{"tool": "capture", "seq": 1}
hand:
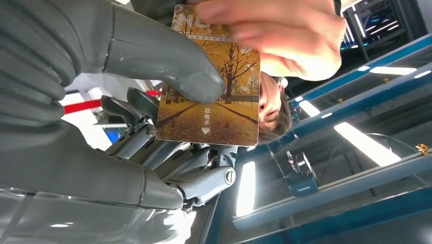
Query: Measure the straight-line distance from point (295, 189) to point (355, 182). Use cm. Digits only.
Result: 51
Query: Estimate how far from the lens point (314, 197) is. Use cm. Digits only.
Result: 209
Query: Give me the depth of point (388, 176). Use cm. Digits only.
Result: 182
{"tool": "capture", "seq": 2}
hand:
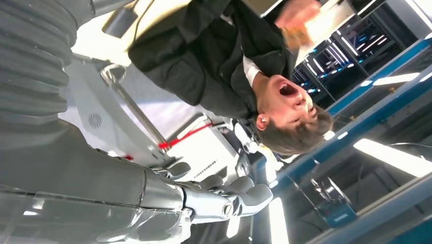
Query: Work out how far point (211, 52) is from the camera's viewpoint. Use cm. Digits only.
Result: 59
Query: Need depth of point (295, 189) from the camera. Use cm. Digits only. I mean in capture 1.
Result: 204
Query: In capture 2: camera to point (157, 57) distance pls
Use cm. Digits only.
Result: 54
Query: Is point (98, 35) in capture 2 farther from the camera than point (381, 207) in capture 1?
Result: No.
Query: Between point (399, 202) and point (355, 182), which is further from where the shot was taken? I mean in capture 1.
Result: point (355, 182)
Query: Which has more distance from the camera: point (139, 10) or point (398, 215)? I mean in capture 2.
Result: point (398, 215)
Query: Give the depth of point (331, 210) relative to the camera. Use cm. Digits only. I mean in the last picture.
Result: 185
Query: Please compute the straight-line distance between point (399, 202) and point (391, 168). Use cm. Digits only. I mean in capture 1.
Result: 28
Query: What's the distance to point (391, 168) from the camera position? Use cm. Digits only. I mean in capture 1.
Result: 180
